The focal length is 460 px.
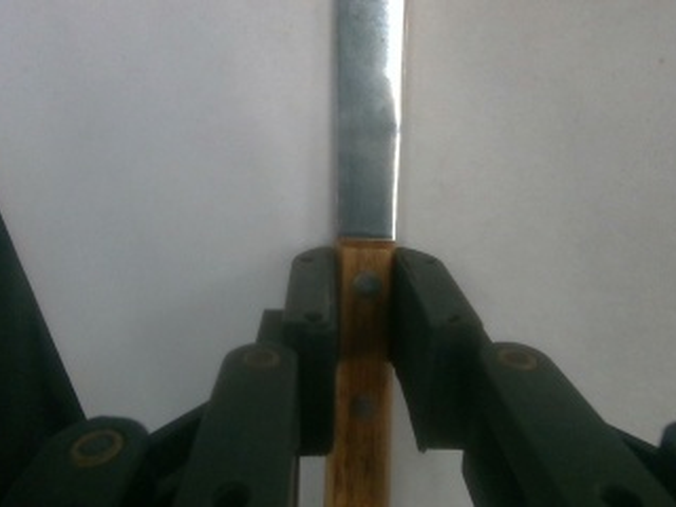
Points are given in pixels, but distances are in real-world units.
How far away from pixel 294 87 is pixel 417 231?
0.140 ft

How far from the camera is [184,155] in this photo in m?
0.10

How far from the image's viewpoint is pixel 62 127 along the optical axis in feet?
0.33

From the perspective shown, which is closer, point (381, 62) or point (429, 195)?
point (381, 62)

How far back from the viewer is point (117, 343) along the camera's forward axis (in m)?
0.11

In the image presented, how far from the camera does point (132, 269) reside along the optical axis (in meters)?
0.11

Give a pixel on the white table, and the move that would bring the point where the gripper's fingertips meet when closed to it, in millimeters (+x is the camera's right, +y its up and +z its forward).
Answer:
(596, 159), offset (55, 28, -4)

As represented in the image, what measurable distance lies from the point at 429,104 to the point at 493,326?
55 millimetres

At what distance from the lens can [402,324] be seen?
0.08 m

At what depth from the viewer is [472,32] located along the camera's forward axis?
0.336 feet

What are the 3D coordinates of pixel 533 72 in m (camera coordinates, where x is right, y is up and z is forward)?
(0.044, 0.041, 0.104)

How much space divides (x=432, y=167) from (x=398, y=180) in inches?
0.63

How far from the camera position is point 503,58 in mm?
104

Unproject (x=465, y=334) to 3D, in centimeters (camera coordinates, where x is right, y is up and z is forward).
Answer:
(1.9, -1.2, 6.8)

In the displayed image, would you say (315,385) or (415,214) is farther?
(415,214)

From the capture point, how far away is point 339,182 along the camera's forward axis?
0.09 m

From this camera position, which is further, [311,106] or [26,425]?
[26,425]

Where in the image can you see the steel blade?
(366, 117)

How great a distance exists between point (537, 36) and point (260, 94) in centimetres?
6.3
